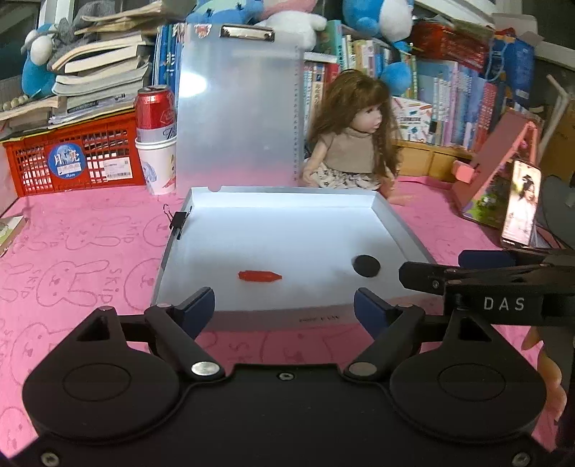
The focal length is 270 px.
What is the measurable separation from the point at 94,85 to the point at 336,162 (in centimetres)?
46.8

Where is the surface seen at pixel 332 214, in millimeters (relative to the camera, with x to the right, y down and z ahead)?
(71, -18, 406)

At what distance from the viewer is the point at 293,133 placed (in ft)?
1.50

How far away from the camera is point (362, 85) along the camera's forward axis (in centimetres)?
38.5

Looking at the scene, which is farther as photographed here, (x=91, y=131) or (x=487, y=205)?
(x=487, y=205)

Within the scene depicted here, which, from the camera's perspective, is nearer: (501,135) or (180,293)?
(180,293)

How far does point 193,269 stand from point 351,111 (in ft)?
1.10

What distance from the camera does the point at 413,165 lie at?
0.57 meters

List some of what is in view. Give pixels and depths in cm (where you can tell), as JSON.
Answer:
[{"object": "phone", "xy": [520, 208]}, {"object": "paper cup", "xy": [157, 168], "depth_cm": 39.9}, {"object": "shallow white box", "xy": [395, 219], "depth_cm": 36.9}, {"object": "black binder clip", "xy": [178, 223], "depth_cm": 30.3}, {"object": "flat black disc", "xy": [365, 266], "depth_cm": 30.8}, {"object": "red crate", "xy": [75, 158], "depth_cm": 39.9}]

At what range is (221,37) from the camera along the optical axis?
37.3 centimetres

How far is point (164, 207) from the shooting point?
1.292 ft

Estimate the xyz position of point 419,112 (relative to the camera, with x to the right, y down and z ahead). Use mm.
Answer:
(301, -256, 513)

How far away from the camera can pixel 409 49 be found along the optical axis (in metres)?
0.52

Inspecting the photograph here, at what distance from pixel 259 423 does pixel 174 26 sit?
51.2 centimetres

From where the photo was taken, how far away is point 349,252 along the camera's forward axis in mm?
334

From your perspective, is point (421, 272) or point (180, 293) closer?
point (421, 272)

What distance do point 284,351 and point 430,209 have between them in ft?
1.32

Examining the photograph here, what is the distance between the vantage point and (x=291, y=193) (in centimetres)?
40.5
